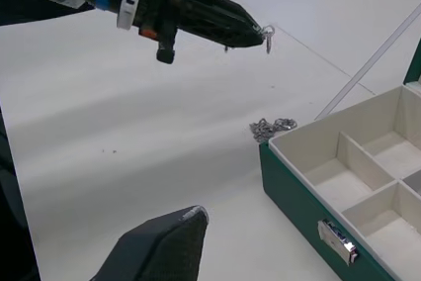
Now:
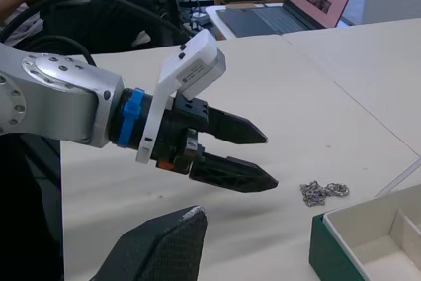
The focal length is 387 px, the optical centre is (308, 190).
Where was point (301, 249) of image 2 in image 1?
[256, 181]
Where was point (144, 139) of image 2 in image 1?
moved
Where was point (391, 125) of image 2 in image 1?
[334, 59]
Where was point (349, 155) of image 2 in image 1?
[294, 92]
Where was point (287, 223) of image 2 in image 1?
[239, 160]
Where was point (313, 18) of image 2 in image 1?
out of view
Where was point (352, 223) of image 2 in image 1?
[297, 147]
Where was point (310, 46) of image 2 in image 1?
out of view
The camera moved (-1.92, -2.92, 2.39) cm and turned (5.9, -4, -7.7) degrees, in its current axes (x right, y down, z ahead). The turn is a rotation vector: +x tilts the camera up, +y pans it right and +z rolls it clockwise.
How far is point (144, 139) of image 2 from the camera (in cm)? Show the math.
Same point in image 1: it moved, so can't triangulate
Estimated depth ≈ 29.5 cm
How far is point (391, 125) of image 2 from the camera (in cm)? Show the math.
Same point in image 1: (334, 59)
Lens distortion: small
Corrected for the turn = (334, 59) rotated by (-5.9, 4, 7.7) degrees = (375, 107)
Parallax in y = 107 - 125 = -18 px
Pixels from centre = 107 - 190 = -83 px
Depth = (focal length · move down - pixels from centre · move ahead) / parallax = (387 · (-2.92) - (-83) · 2.39) / (-18) = (-1130.04 - (-198.37)) / (-18) = -931.67 / (-18) = 51.8 cm
